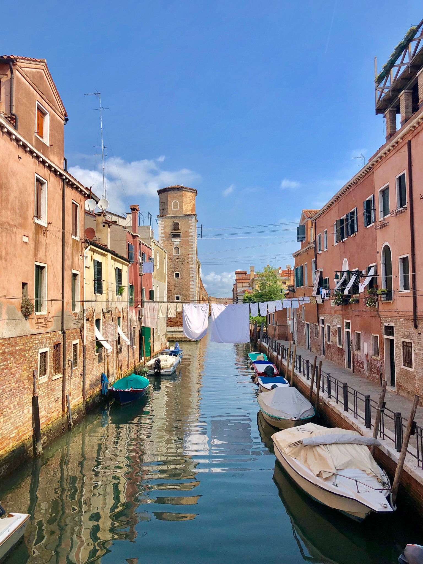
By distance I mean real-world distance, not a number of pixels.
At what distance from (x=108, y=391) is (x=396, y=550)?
1328 cm

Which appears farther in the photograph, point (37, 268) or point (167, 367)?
point (167, 367)

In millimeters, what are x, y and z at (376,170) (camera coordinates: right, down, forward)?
(6202, -4213, 15531)

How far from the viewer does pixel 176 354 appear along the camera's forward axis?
100 ft

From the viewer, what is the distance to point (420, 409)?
36.7ft

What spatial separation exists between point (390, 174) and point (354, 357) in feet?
26.9

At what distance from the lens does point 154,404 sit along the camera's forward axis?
18.1 m

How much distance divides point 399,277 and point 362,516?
832cm

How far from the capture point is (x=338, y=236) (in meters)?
20.9

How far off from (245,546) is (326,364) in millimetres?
15427

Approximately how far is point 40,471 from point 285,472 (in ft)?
19.7

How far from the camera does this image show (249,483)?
377 inches

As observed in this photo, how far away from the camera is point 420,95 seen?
12516 mm

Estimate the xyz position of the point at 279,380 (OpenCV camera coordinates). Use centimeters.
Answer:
(313, 457, 1912)

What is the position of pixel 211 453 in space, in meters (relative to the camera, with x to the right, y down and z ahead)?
(0.00, 4.84, 11.62)

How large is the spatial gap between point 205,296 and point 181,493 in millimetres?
66585

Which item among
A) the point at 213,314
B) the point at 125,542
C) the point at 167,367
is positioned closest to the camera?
the point at 125,542

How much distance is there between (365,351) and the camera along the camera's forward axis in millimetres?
16906

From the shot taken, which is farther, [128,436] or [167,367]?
[167,367]

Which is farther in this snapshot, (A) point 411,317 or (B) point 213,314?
(B) point 213,314

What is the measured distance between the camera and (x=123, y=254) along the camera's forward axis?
963 inches

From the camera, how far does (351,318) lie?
61.9ft

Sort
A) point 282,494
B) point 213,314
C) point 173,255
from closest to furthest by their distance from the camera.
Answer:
point 282,494, point 213,314, point 173,255
